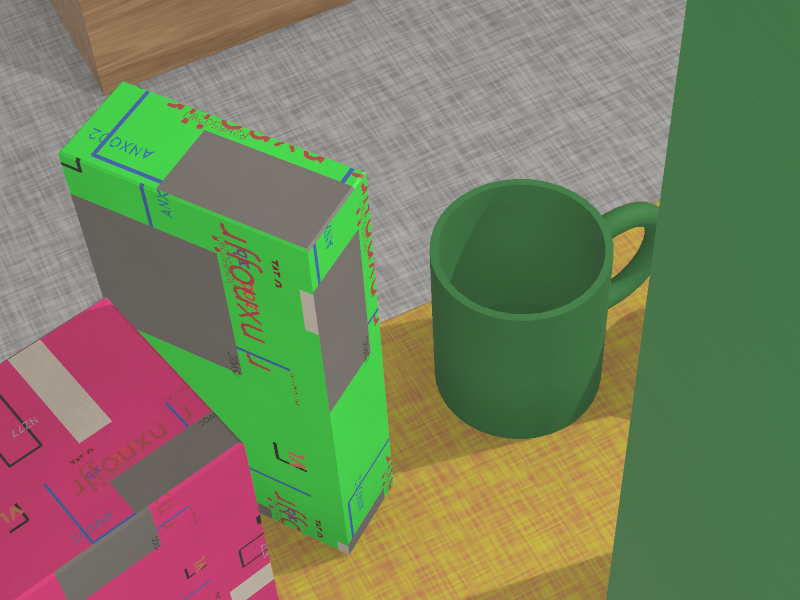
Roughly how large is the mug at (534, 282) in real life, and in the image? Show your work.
Physical size ≈ 10.3 cm
Edge pixels: (503, 437), (554, 184)
Size in the image = √((554 - 503)² + (437 - 184)²) = 258 px
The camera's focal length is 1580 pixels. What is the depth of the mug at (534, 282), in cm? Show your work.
Distance from the camera = focal length × physical size / size in the image = 1580 × 10.3 / 258 = 63.1 cm
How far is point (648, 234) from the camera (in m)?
0.63
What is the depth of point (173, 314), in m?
0.53
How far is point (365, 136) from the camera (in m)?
1.91
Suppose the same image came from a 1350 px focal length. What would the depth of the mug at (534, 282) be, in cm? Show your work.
Distance from the camera = focal length × physical size / size in the image = 1350 × 10.3 / 258 = 53.9 cm
